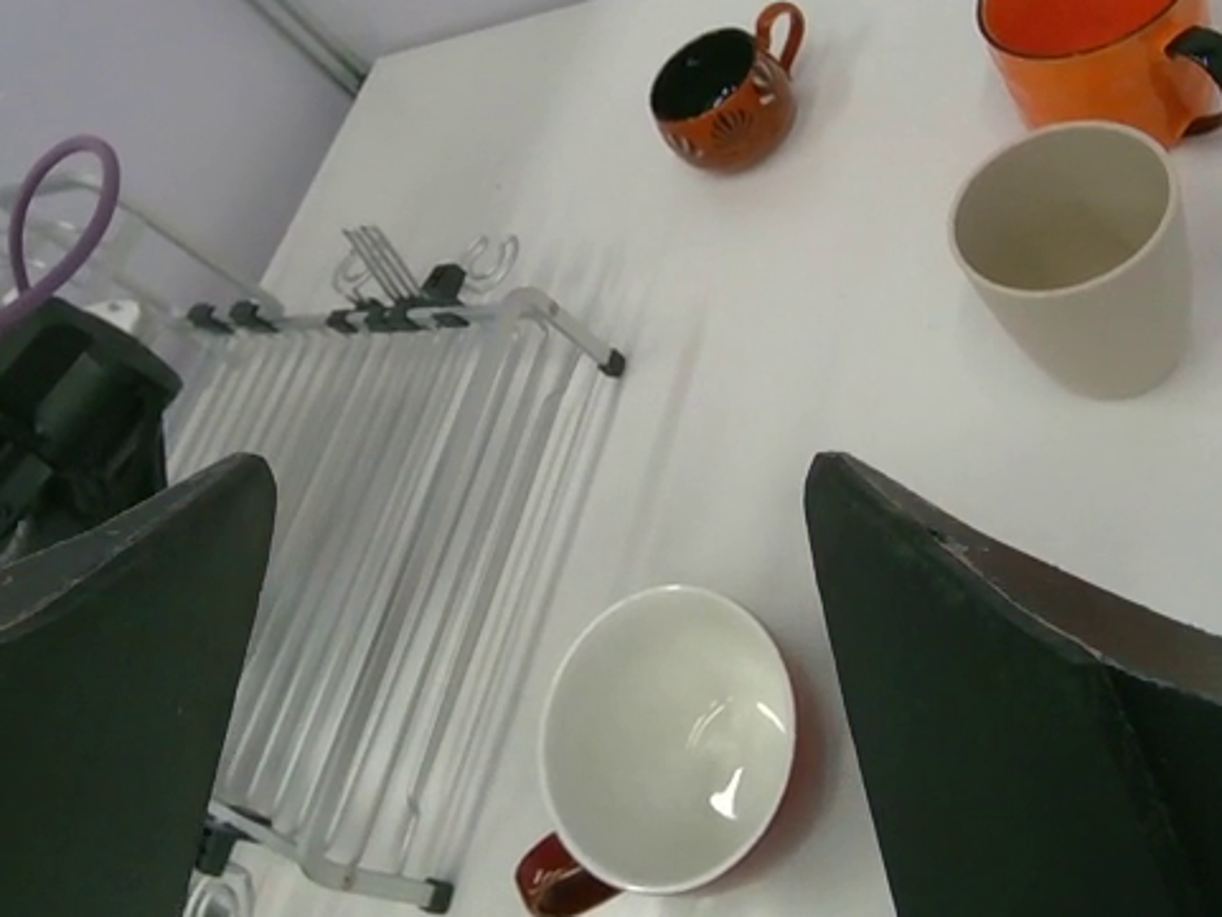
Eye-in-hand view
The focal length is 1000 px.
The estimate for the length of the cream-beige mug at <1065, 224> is 11.5 centimetres.
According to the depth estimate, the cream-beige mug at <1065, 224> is 40.7 centimetres from the camera.
